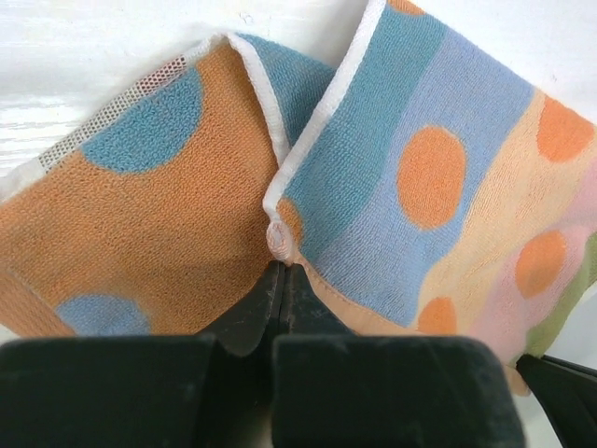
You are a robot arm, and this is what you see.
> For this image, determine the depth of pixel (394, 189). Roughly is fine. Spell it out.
fifteen centimetres
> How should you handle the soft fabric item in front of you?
Pinch it firmly by an edge or corner and lift slowly so it doesn't slip or bunch up.
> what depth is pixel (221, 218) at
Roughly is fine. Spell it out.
fourteen centimetres
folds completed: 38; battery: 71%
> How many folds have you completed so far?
38 folds
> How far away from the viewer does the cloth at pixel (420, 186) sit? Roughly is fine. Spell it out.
sixteen centimetres
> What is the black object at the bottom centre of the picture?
Part of your own gripper
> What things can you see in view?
I can see a colourful patterned towel on a white surface, with my black gripper at the bottom.
